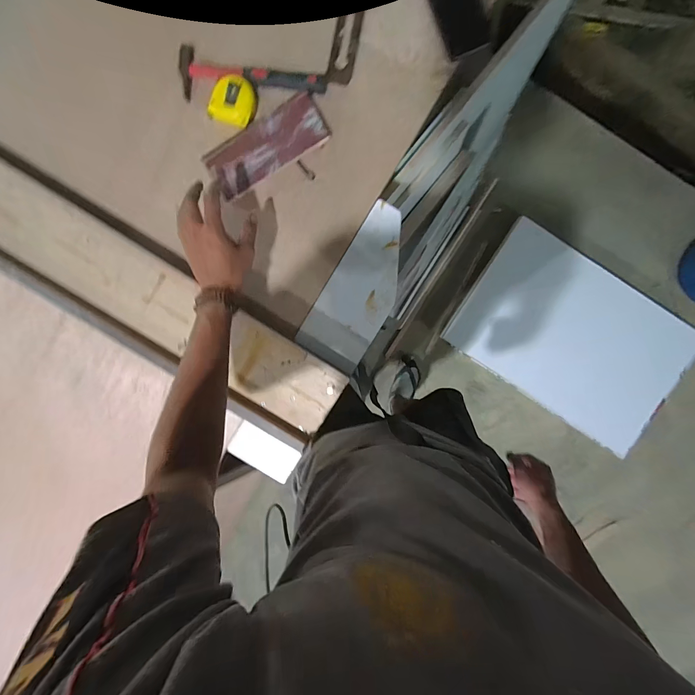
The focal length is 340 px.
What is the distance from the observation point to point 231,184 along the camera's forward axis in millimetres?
567

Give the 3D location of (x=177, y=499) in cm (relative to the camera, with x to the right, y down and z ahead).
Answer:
(-12.7, 11.4, 25.3)

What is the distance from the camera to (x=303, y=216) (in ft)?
1.92

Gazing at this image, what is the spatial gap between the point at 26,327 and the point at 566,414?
2.05 m

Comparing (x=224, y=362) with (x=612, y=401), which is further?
(x=612, y=401)

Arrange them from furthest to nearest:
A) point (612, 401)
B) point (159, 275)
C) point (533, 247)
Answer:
point (612, 401)
point (533, 247)
point (159, 275)

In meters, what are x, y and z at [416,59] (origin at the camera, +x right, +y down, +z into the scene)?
(0.115, -0.479, 0.564)

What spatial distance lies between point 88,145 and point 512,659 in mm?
850

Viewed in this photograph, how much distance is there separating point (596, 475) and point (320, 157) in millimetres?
1736

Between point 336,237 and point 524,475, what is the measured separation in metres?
0.54

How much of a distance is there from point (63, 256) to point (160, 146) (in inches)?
9.93

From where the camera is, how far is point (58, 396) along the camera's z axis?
611mm

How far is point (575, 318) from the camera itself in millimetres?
1567

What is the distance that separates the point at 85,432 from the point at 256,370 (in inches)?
13.77

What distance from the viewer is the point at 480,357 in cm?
146.8

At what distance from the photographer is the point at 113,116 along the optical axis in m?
0.59

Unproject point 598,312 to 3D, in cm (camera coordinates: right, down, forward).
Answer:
(112.4, -15.7, 151.7)

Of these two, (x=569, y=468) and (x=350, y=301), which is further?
(x=569, y=468)

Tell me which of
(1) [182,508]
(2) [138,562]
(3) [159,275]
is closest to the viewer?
(2) [138,562]

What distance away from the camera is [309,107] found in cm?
54.6

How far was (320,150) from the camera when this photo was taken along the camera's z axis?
0.57m

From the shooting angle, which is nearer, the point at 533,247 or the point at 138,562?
the point at 138,562

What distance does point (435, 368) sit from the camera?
1453 mm
